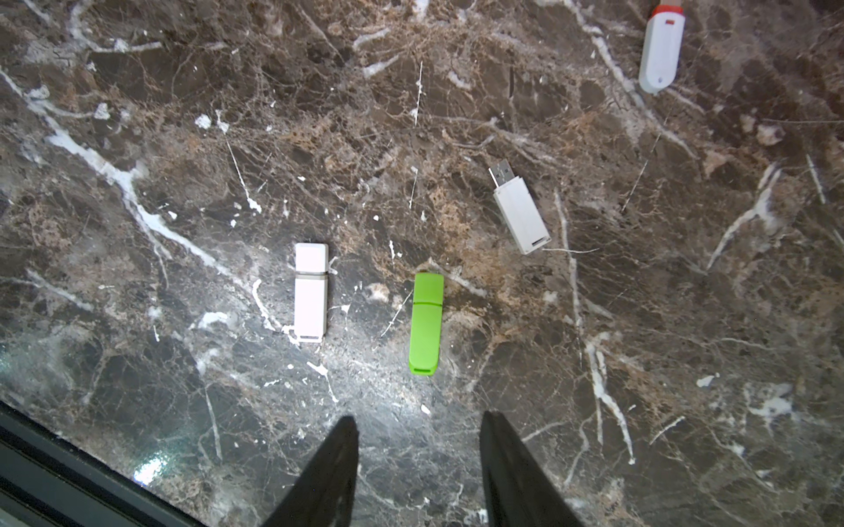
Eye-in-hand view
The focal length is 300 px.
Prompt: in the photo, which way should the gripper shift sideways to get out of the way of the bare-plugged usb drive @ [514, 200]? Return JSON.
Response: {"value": "left"}

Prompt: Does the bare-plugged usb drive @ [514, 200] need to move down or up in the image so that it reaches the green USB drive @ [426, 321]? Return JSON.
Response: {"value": "down"}

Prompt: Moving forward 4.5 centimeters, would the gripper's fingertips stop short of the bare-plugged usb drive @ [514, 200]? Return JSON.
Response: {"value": true}

